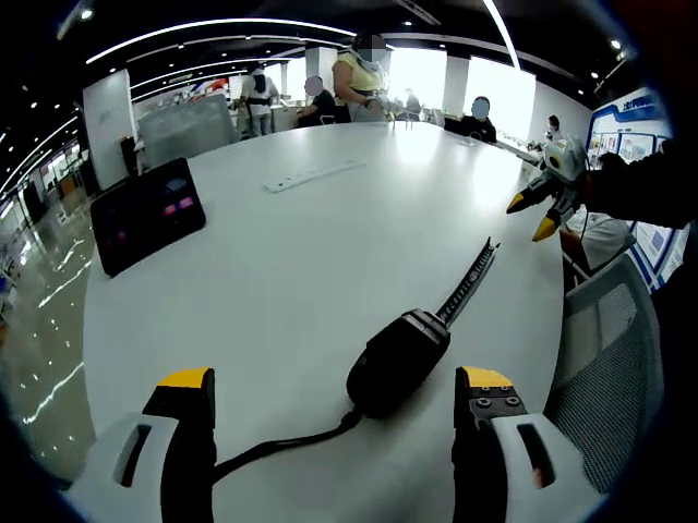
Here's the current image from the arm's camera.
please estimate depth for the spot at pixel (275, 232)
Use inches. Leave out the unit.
14.0
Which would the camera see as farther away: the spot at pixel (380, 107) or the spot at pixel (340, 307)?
spot at pixel (380, 107)
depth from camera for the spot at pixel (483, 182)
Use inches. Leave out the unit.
24.7
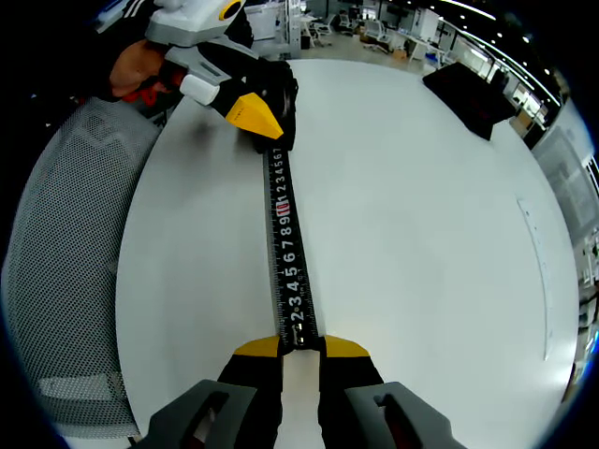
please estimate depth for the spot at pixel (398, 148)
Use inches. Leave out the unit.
7.9
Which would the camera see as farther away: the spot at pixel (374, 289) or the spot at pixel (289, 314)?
spot at pixel (374, 289)
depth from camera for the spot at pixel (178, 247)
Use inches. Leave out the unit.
6.2
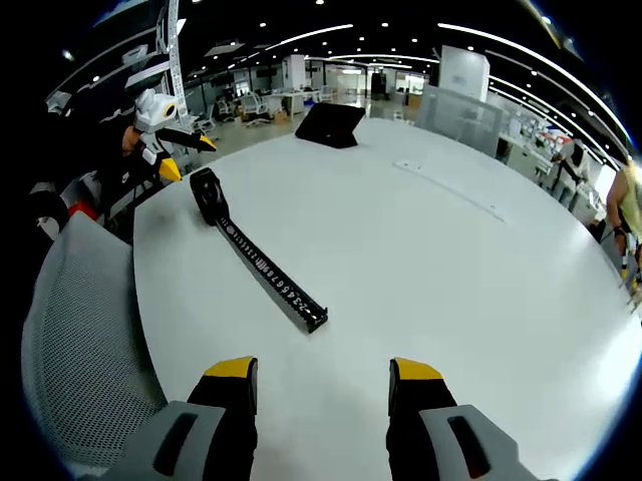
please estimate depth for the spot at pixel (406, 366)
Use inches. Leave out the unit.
3.4
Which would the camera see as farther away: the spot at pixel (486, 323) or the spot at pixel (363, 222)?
spot at pixel (363, 222)
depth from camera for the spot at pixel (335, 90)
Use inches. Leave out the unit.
163.9
